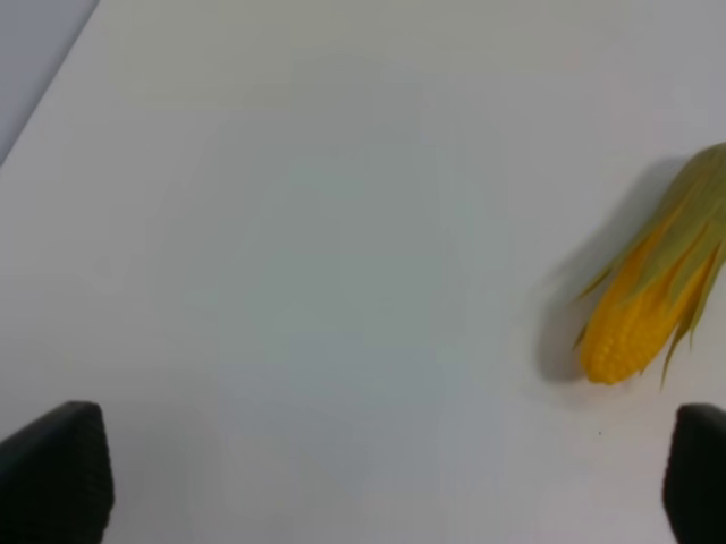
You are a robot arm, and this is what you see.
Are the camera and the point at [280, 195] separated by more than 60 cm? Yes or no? No.
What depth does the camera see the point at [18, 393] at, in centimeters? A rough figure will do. 37 cm.
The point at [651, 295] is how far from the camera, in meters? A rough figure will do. The point at [651, 295] sits about 0.36 m away.
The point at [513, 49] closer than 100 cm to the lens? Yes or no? Yes.
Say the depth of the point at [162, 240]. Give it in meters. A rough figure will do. Approximately 0.42 m.
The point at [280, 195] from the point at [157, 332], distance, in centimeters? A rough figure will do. ~12 cm
